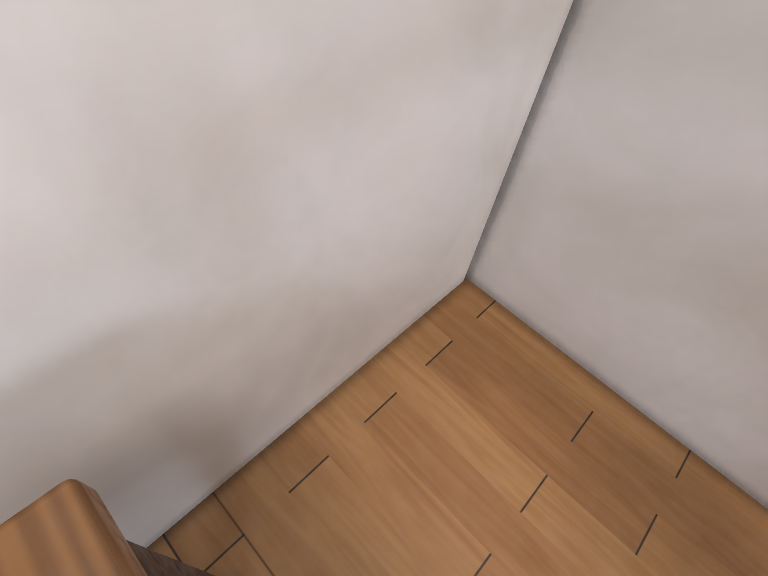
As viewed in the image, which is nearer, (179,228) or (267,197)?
(179,228)

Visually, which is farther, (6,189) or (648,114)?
(648,114)

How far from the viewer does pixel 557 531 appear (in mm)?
1106

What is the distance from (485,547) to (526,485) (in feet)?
0.638

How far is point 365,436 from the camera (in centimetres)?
120.2

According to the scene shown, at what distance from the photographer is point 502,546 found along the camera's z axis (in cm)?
107.4

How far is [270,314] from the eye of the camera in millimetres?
767

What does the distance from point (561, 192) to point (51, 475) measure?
1160mm

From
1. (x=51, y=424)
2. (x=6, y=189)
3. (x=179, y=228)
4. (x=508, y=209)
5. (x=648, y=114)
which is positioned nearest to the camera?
(x=6, y=189)

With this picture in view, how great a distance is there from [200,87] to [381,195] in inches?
16.02

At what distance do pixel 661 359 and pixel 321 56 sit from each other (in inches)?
45.19

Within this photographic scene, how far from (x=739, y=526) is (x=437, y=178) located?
1206 millimetres

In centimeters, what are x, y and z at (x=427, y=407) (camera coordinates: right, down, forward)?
(12.5, 34.3, 126.9)

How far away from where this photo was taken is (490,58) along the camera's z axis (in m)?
0.770

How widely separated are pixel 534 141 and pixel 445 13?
1.869ft

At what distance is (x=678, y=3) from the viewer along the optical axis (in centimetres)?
76.5

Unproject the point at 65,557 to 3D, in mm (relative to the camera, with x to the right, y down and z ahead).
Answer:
(-235, 199, 326)

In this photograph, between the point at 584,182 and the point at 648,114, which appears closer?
the point at 648,114

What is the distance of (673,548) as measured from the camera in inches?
43.64

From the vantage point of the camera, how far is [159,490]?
2.868 feet

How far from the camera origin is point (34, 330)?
454 millimetres

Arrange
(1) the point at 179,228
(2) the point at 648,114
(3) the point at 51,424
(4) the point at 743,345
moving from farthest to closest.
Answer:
(4) the point at 743,345, (2) the point at 648,114, (3) the point at 51,424, (1) the point at 179,228

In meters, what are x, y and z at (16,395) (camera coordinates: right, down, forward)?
(-0.405, 0.119, 0.487)
